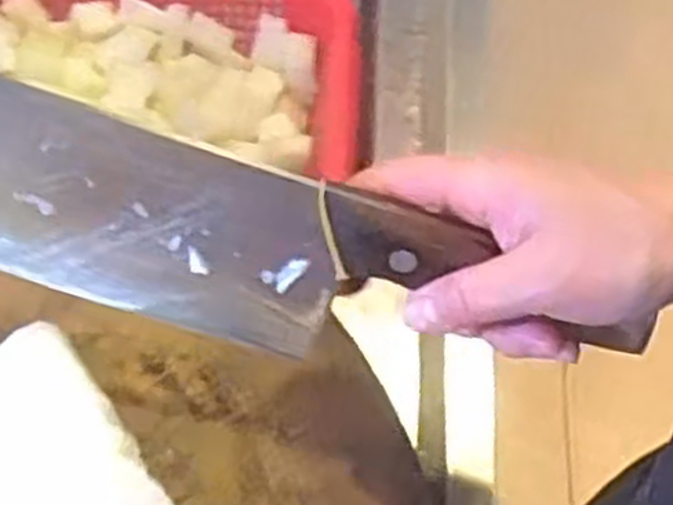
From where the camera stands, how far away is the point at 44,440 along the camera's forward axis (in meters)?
0.41

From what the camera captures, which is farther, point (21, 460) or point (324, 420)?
point (324, 420)

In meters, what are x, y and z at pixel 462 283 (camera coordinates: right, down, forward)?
(0.046, 0.012, 0.363)

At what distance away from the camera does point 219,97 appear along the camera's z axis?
2.857 ft

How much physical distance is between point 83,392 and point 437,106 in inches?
13.29

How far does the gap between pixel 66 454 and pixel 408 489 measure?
15.3cm

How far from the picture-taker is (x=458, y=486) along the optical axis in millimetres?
522

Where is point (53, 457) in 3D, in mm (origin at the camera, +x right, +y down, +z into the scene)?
(-119, 86, 408)

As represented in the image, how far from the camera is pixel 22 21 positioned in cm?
88.9

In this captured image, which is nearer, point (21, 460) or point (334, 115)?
point (21, 460)

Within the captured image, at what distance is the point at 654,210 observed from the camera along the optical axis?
1.142 feet

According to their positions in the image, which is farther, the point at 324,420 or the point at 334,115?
the point at 334,115

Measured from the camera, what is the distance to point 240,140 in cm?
84.8

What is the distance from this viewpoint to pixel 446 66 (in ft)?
2.23

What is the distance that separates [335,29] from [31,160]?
0.54 m

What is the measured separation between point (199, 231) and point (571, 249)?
14.1 centimetres

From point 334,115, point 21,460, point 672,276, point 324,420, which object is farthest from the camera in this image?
point 334,115

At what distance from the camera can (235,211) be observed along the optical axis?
379 mm

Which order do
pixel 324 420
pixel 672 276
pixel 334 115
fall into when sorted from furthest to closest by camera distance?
pixel 334 115 > pixel 324 420 > pixel 672 276

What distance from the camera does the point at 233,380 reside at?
0.47m

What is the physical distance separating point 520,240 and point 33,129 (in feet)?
0.60

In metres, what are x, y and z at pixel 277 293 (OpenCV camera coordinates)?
(-0.024, 0.017, 0.401)
